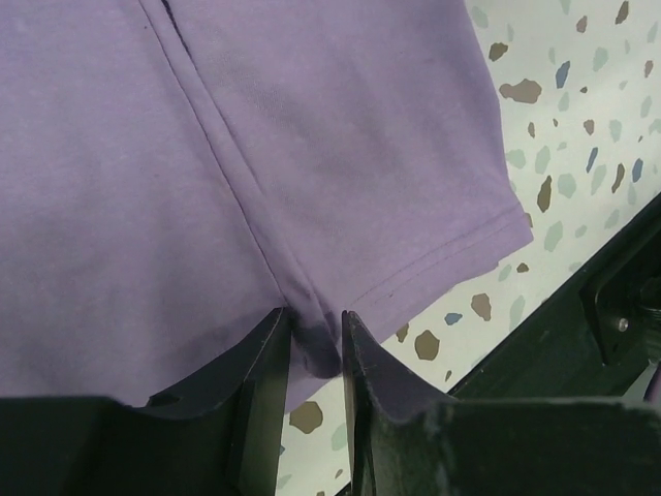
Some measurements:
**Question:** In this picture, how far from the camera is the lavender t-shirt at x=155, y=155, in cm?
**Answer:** 13.2 cm.

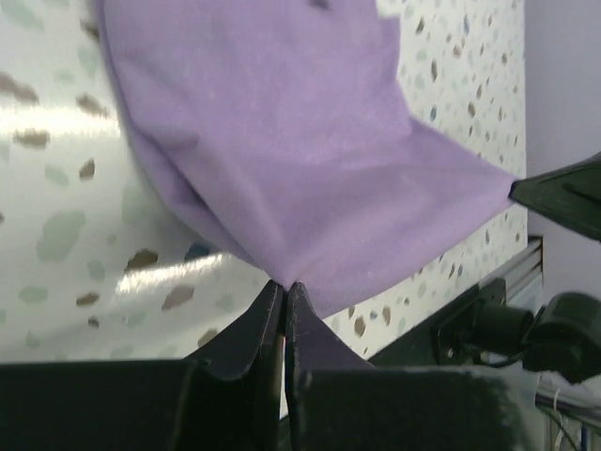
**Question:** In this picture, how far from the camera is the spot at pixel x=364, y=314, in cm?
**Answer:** 33.3 cm.

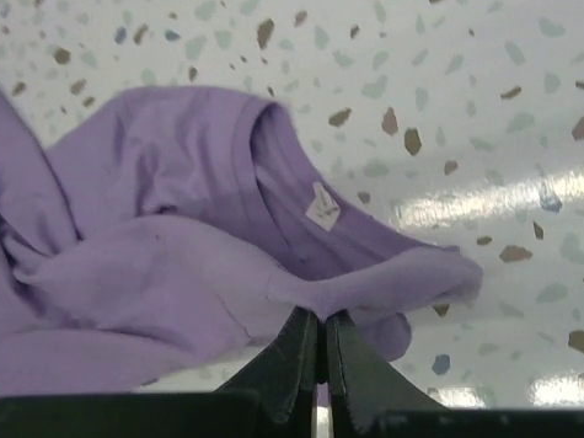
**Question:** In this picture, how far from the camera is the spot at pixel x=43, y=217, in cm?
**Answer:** 47.6 cm.

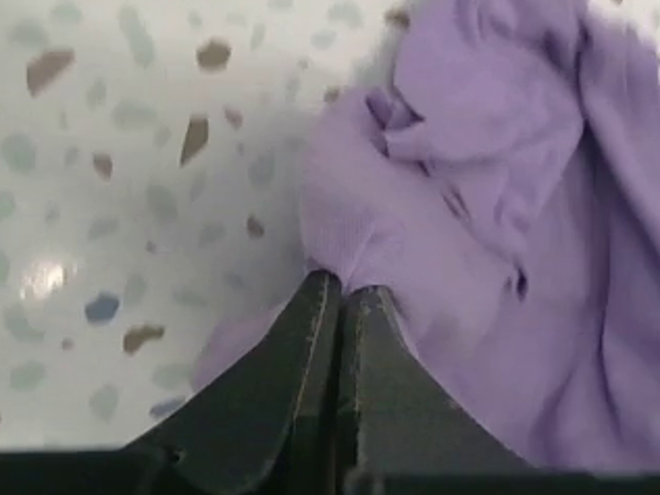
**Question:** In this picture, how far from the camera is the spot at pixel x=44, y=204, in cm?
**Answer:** 36.8 cm.

